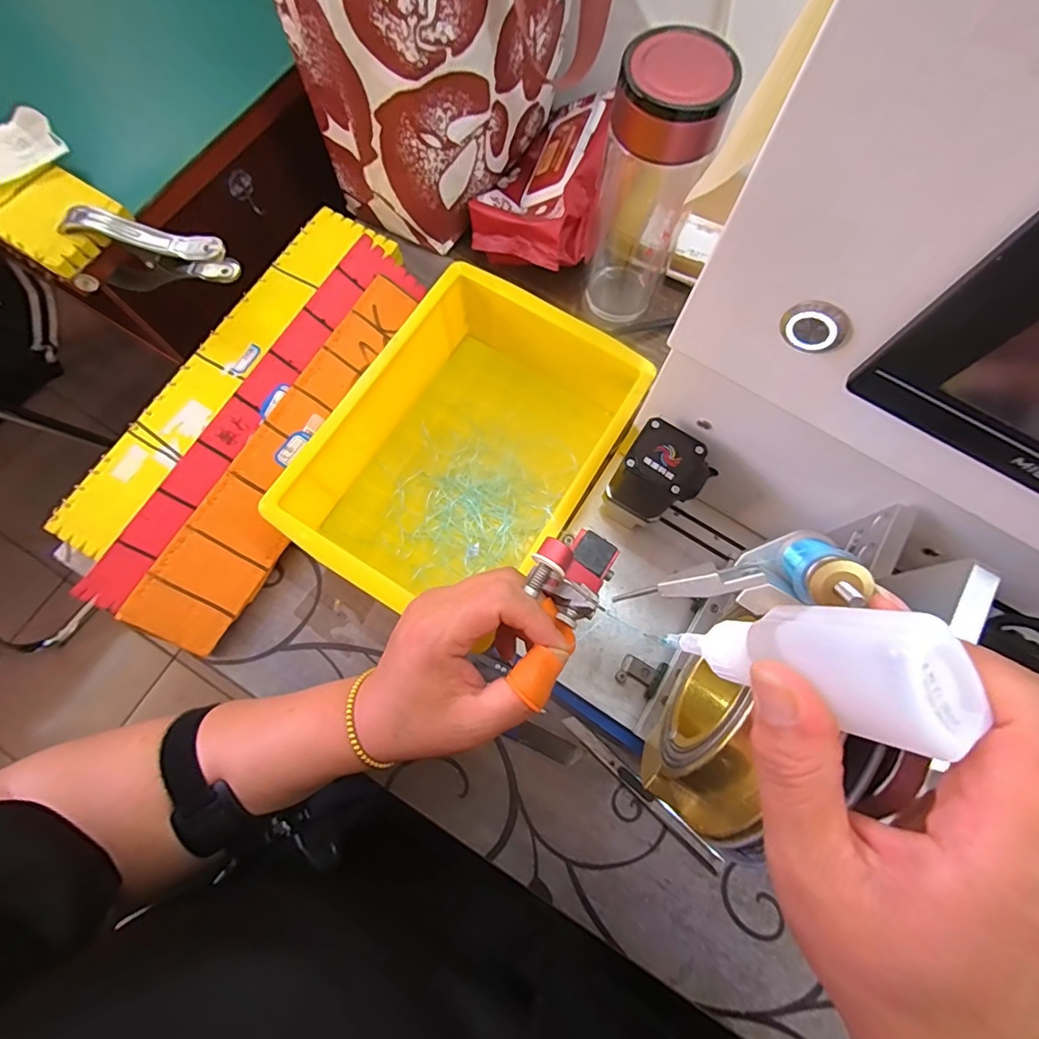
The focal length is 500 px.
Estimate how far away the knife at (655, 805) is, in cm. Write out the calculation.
Edges: (567, 717), (722, 871)
Physical size across the view ≈ 15.5 cm
Apparent size = √((722 - 567)² + (871 - 717)²) = 218 px
Distance from the camera = focal length · physical size / apparent size = 500 · 15.5 / 218 = 35.6 cm
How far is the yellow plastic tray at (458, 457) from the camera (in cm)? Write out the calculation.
Edges: (568, 314), (355, 587)
Physical size across the view ≈ 27.2 cm
Apparent size = √((568 - 355)² + (587 - 314)²) = 346 px
Distance from the camera = focal length · physical size / apparent size = 500 · 27.2 / 346 = 39.3 cm
